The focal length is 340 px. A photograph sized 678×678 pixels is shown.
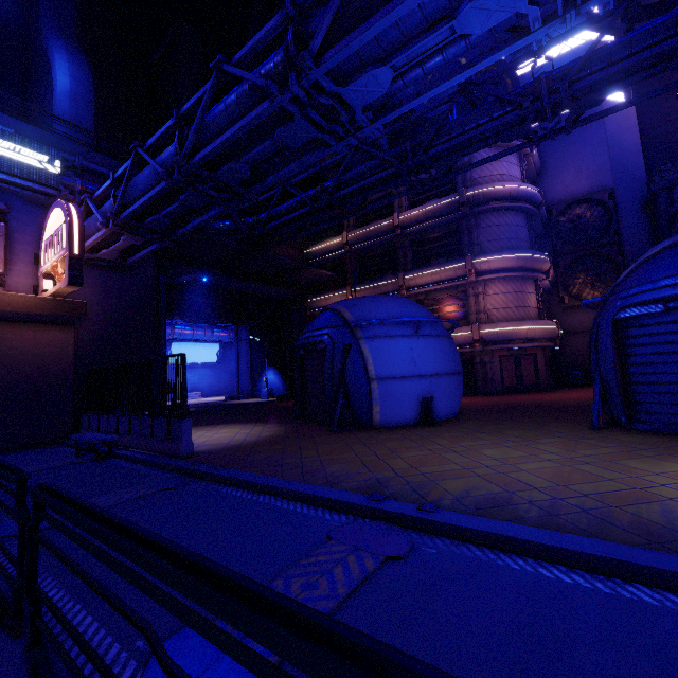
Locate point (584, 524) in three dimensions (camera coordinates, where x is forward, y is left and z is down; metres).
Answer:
(4.04, -2.92, 2.21)

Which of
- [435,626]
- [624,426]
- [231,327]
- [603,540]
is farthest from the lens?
[231,327]

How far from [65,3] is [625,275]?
3599cm

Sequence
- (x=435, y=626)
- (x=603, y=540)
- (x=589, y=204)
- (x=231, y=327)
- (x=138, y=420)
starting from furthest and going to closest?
(x=231, y=327), (x=589, y=204), (x=138, y=420), (x=603, y=540), (x=435, y=626)

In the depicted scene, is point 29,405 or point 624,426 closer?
point 624,426

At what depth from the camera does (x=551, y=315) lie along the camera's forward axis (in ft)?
90.3

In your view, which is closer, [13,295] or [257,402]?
[13,295]

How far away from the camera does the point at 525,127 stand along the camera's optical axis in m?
12.8

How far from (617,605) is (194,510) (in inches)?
215

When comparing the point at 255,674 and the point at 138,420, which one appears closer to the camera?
the point at 255,674

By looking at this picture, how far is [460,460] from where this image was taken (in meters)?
7.15

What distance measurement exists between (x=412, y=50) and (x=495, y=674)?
9.50m

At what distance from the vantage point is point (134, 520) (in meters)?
5.28

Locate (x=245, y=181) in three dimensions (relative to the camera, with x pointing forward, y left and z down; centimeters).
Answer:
(1182, 327, -549)

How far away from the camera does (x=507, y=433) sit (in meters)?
9.55

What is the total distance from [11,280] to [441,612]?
67.2 feet

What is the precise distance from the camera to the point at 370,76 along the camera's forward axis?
7.49m

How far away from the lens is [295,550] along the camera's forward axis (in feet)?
13.4

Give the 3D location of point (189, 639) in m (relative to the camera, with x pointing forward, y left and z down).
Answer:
(2.72, 1.20, 2.41)

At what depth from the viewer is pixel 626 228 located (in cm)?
2528

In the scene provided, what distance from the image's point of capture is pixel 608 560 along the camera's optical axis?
3.28 m

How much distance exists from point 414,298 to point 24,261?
22.7m

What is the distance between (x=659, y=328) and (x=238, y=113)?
12.3m
